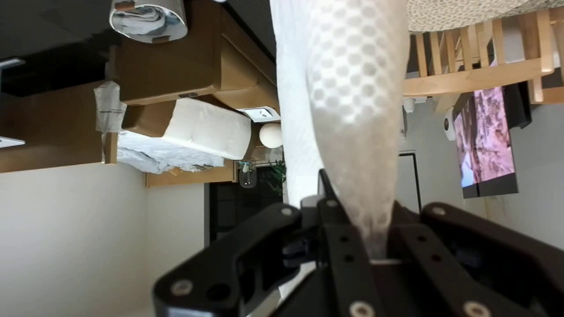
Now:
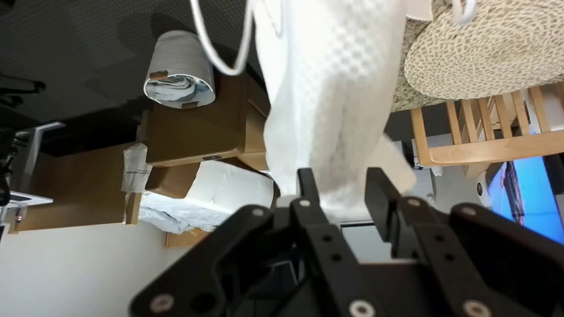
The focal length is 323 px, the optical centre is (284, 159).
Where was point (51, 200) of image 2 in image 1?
[23, 142]
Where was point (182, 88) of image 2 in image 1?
[151, 21]
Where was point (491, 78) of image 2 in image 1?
[454, 10]
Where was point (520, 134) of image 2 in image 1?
[479, 66]
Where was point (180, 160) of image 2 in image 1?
[155, 98]
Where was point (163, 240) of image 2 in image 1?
[143, 179]
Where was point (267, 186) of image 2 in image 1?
[245, 125]
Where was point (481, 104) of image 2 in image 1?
[447, 37]
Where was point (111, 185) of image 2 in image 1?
[84, 125]
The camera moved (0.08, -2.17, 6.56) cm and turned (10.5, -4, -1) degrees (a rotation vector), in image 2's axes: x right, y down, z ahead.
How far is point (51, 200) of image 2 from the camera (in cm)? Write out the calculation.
In image 1: (23, 142)
Lens distortion: small
Without the rotation = (23, 142) rotated by (-10.5, 4, 1) degrees = (57, 197)
Shift in x = 57 − 51 = 6 px, too small to triangulate
Depth ≈ 272.1 cm
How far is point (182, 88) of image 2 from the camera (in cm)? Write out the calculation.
In image 1: (151, 21)
Lens distortion: small
Without the rotation = (151, 21) rotated by (-10.5, 4, 1) degrees = (185, 87)
Shift in x = 185 − 182 = 3 px, too small to triangulate
Depth ≈ 193.4 cm
